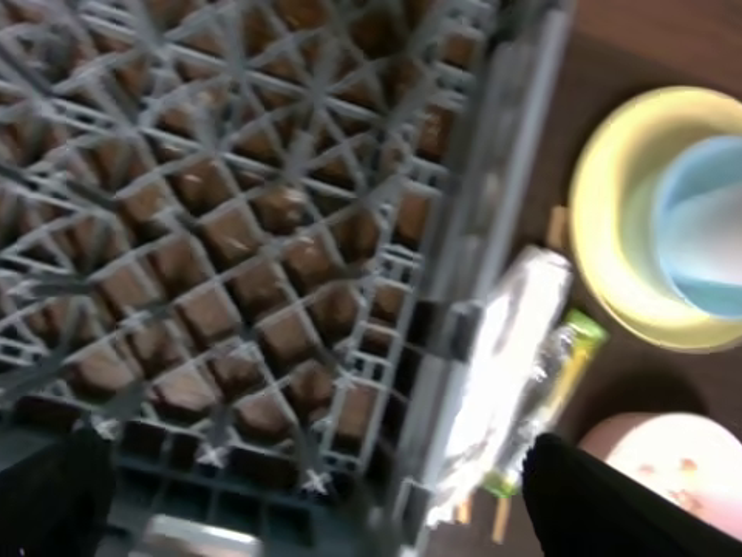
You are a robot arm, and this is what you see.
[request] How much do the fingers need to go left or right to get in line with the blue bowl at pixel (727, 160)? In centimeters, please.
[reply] Right: 27.0 centimeters
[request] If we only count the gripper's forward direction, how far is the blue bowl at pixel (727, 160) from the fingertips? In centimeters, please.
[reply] 25.9 centimeters
